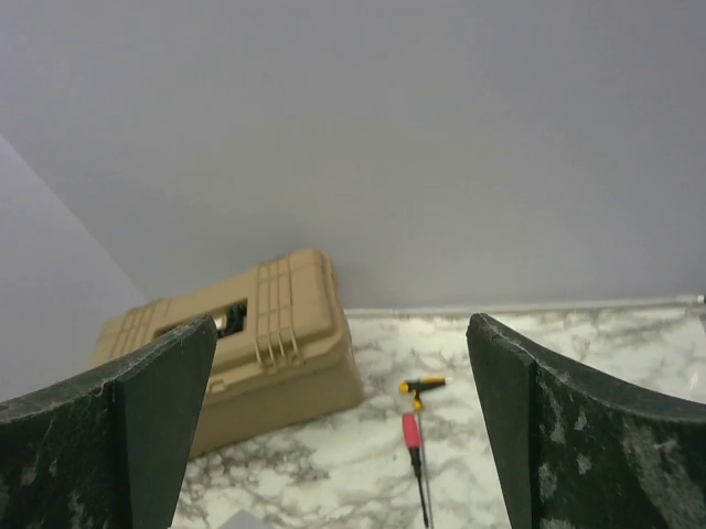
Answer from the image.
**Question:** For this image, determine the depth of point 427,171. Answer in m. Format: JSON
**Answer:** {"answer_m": 0.690}

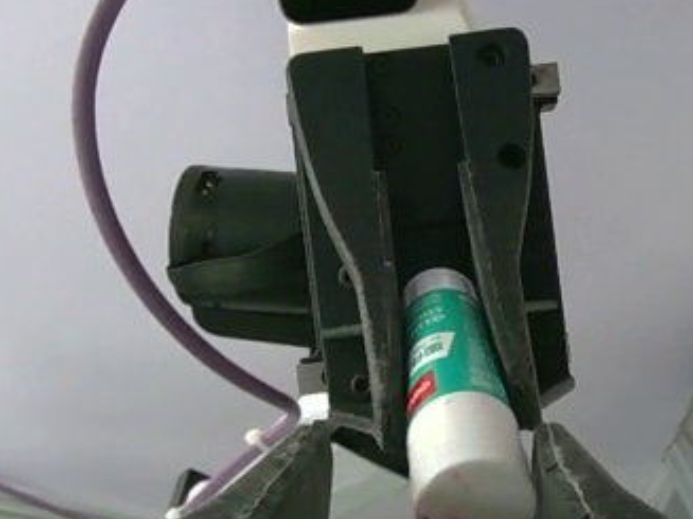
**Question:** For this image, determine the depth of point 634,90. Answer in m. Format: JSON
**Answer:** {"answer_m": 0.675}

